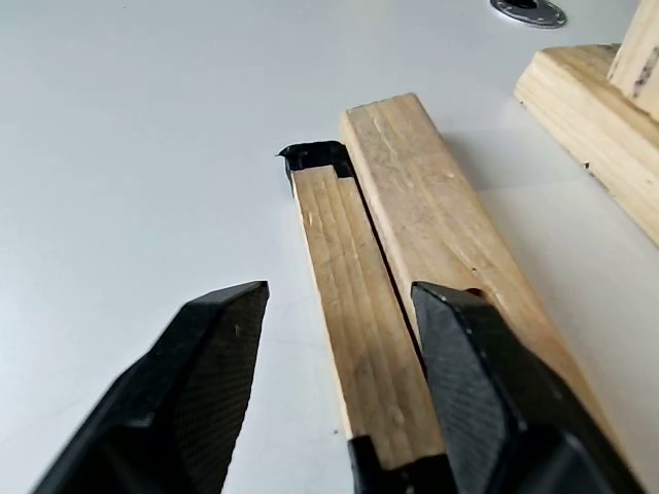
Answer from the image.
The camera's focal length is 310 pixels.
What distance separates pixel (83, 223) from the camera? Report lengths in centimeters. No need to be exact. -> Approximately 16 centimeters
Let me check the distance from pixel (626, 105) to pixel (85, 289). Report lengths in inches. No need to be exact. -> Approximately 12 inches
